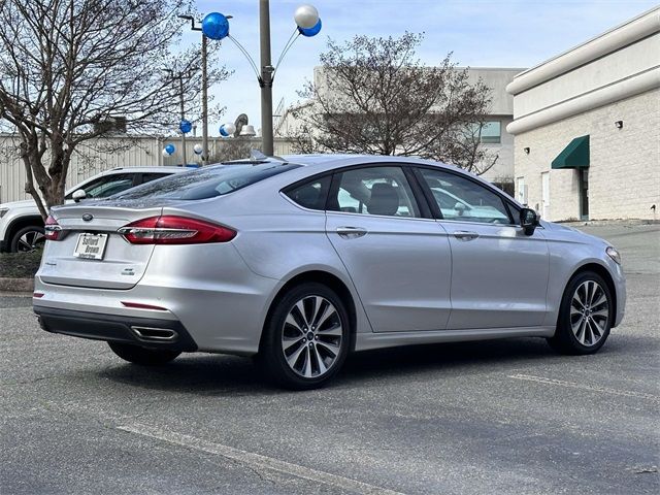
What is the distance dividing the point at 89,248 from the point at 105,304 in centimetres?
45

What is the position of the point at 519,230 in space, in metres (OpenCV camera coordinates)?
(1.47, -0.13, 7.57)

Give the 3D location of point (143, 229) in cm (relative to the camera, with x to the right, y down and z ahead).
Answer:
(-112, -11, 586)

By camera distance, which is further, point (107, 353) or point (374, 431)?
point (107, 353)

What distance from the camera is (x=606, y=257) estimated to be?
26.7ft

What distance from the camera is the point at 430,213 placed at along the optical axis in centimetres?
712

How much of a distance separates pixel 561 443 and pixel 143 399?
2.50m

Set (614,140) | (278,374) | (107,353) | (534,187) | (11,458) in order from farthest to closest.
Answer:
(534,187) → (614,140) → (107,353) → (278,374) → (11,458)

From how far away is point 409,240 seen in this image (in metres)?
6.82

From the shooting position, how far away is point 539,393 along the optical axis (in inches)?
249

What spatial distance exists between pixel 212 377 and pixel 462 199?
231 centimetres

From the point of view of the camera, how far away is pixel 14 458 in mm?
4574

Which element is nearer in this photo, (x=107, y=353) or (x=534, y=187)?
(x=107, y=353)

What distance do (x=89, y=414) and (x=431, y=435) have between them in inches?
75.8

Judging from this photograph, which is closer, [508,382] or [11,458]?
[11,458]

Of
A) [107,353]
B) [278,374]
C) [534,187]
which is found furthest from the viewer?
[534,187]

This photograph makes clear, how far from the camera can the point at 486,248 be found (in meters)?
7.28

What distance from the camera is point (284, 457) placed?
4652 millimetres

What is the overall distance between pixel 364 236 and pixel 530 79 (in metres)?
36.2

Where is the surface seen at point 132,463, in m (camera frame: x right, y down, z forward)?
(-0.91, 1.00, 4.50)

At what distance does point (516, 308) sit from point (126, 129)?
9.73 m

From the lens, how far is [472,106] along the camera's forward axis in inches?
1001

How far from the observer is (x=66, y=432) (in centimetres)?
505
